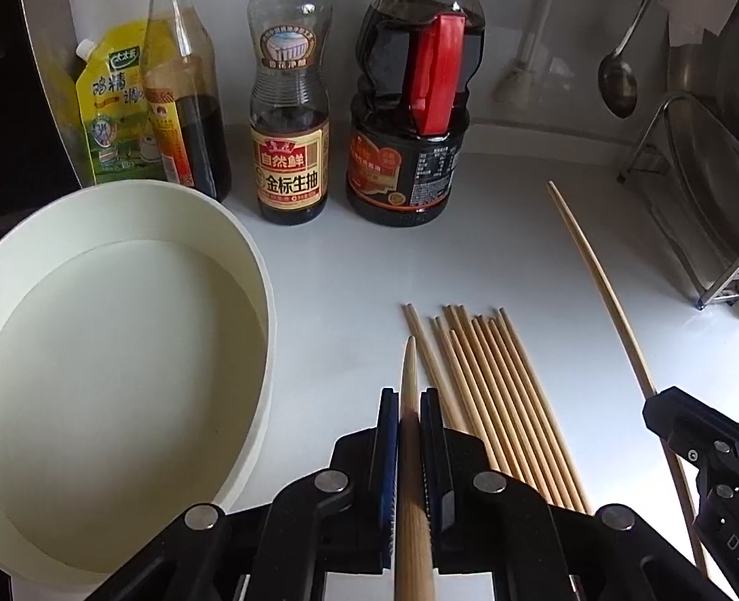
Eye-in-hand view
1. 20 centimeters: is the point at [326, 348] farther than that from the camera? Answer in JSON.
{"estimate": true}
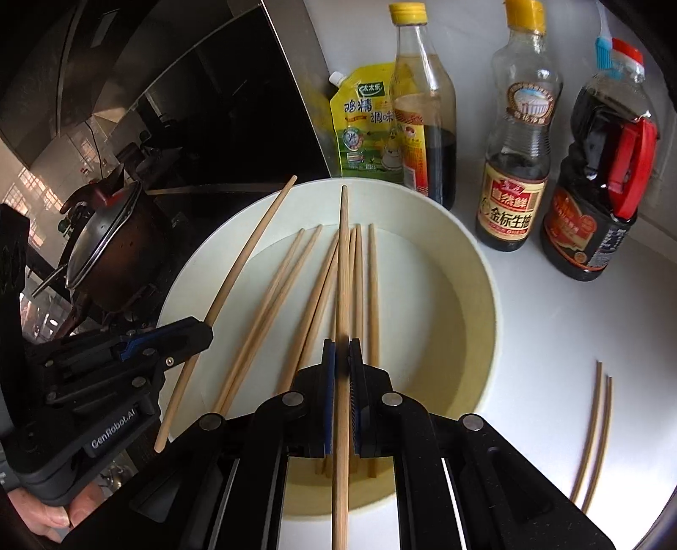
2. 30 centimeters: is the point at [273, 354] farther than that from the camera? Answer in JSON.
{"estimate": false}
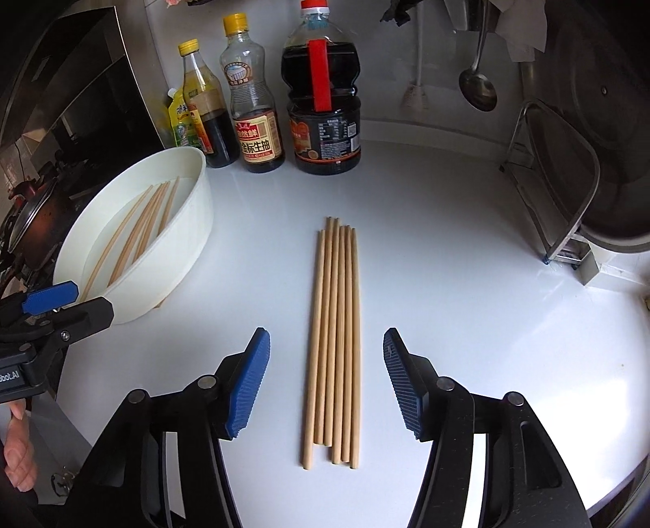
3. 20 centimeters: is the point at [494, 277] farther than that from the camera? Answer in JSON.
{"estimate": true}
